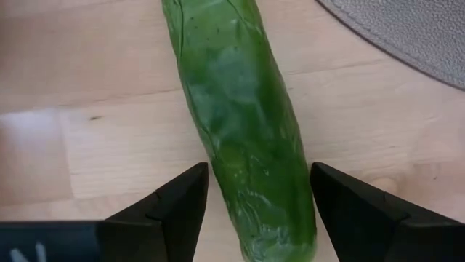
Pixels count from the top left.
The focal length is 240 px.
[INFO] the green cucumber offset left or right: left: 11 millimetres
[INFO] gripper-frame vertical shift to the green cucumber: up: 44 millimetres
